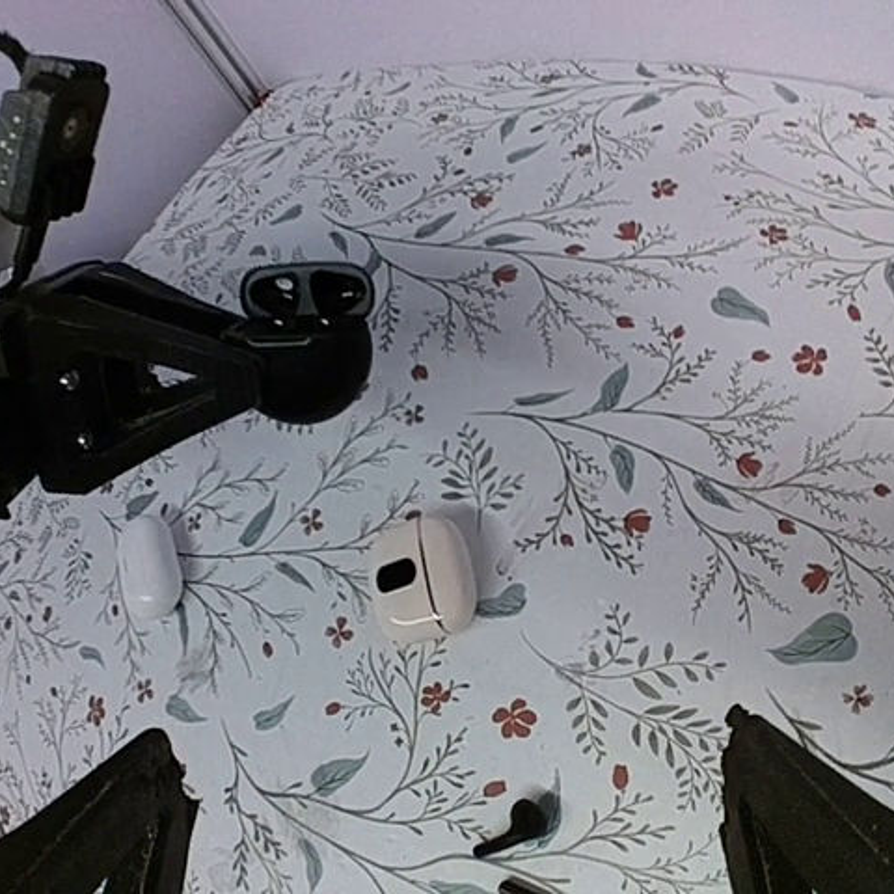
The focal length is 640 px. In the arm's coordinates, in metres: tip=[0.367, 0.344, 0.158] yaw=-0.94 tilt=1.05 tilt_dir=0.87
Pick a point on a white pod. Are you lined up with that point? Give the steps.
White pod: at (419, 576)
Where the gripper would land if lowered vertically: (605, 776)
Offset right in the picture ≈ -0.063 m
Offset up in the picture ≈ 0.083 m
Picture right, in the arm's axes = (cos(yaw), sin(yaw)) = (cos(-0.94), sin(-0.94)) = (0.590, -0.808)
Picture up, in the arm's axes = (-sin(yaw), cos(yaw)) = (0.808, 0.590)
Move = offset right × picture right + offset up × picture up = -0.063 × (0.590, -0.808) + 0.083 × (0.808, 0.590) = (0.030, 0.100) m
Goal = tip + move = (0.367, 0.344) + (0.030, 0.100) = (0.397, 0.444) m
Distance to move = √(0.030² + 0.100²) = 0.104 m
Lined up (within 0.02 m)? 0.104 ≥ 0.02, so no
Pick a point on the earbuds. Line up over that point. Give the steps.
Earbuds: at (520, 820)
Where the gripper would land if lowered vertically: (605, 776)
Offset right in the picture ≈ -0.031 m
Offset up in the picture ≈ -0.015 m
Picture right, in the arm's axes = (cos(yaw), sin(yaw)) = (cos(-0.94), sin(-0.94)) = (0.590, -0.808)
Picture up, in the arm's axes = (-sin(yaw), cos(yaw)) = (0.808, 0.590)
Move = offset right × picture right + offset up × picture up = -0.031 × (0.590, -0.808) + (-0.015) × (0.808, 0.590) = (-0.030, 0.016) m
Goal = tip + move = (0.367, 0.344) + (-0.030, 0.016) = (0.337, 0.360) m
Distance to move = √((-0.030)² + 0.016²) = 0.034 m
Already lined up (within 0.02 m)? 0.034 ≥ 0.02, so no
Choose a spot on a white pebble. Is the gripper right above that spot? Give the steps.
White pebble: at (146, 565)
Where the gripper would land if lowered vertically: (605, 776)
Offset right in the picture ≈ -0.233 m
Offset up in the picture ≈ 0.112 m
Picture right, in the arm's axes = (cos(yaw), sin(yaw)) = (cos(-0.94), sin(-0.94)) = (0.590, -0.808)
Picture up, in the arm's axes = (-sin(yaw), cos(yaw)) = (0.808, 0.590)
Move = offset right × picture right + offset up × picture up = -0.233 × (0.590, -0.808) + 0.112 × (0.808, 0.590) = (-0.047, 0.254) m
Goal = tip + move = (0.367, 0.344) + (-0.047, 0.254) = (0.320, 0.598) m
Distance to move = √((-0.047)² + 0.254²) = 0.258 m
Lined up (within 0.02 m)? 0.258 ≥ 0.02, so no
